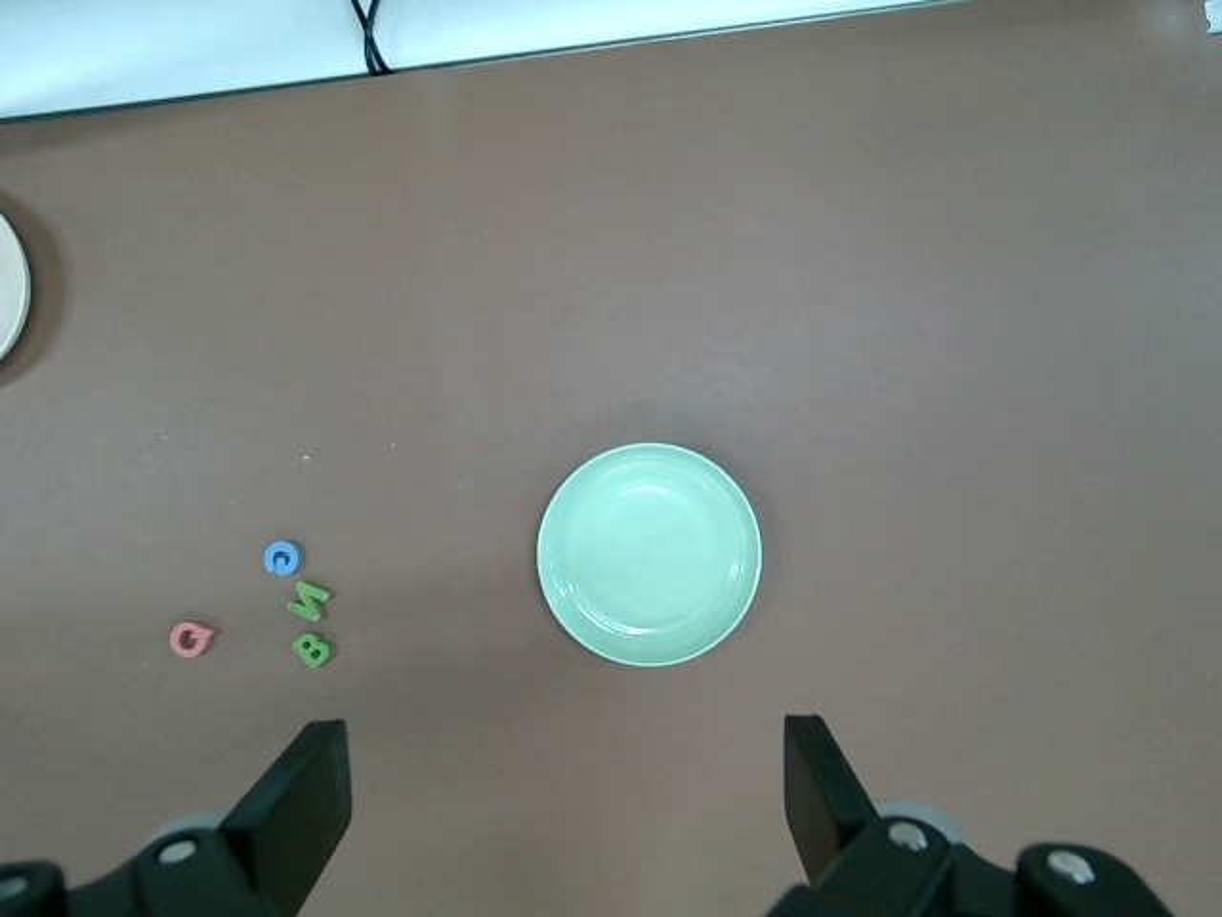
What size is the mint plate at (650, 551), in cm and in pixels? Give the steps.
True size ≈ 19.8 cm
Edge pixels: (537, 554), (760, 554)
Apparent size = 760 − 537 = 223 px
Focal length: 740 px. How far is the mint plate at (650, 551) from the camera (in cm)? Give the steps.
Distance = focal length × true size ÷ apparent size = 740 × 19.8 ÷ 223 = 65.7 cm
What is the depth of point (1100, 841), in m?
0.674
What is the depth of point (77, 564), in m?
0.680
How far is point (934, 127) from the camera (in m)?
0.666
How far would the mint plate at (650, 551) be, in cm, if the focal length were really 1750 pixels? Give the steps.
Distance = focal length × true size ÷ apparent size = 1750 × 19.8 ÷ 223 = 155.4 cm
